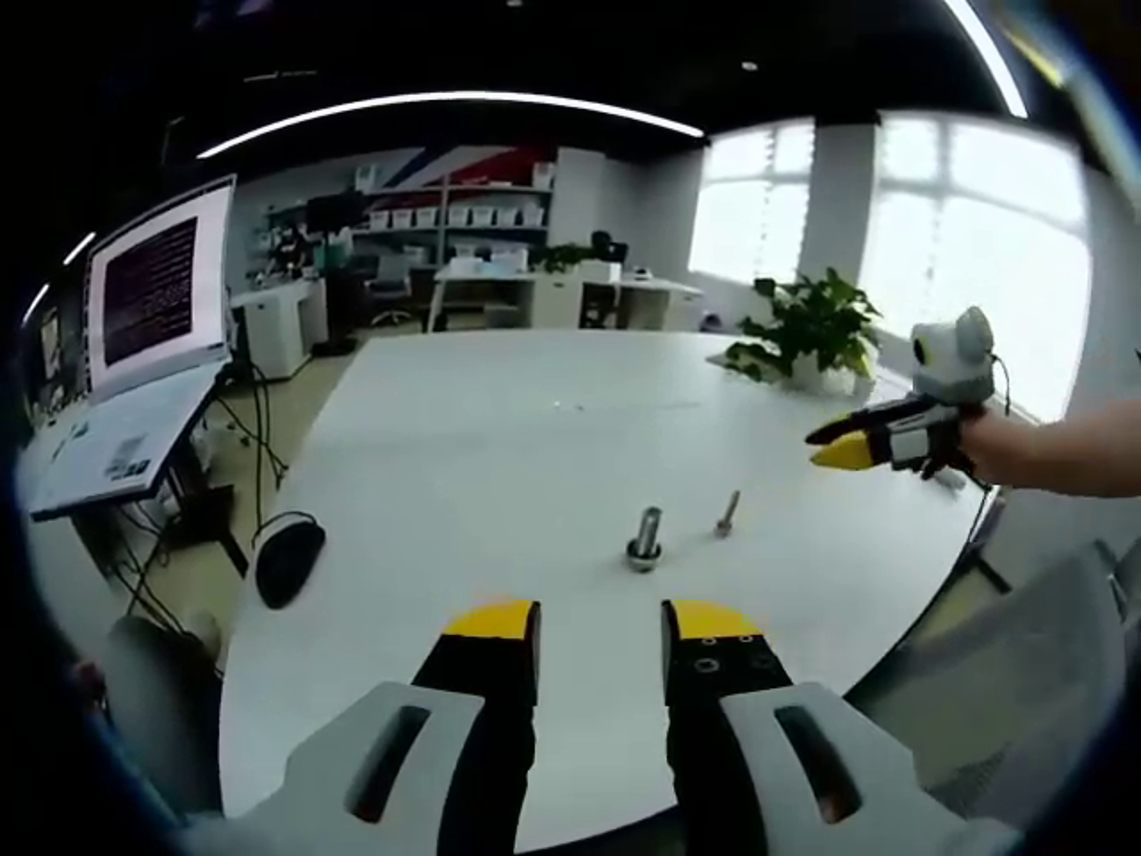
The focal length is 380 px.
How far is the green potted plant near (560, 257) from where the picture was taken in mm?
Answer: 3243 mm
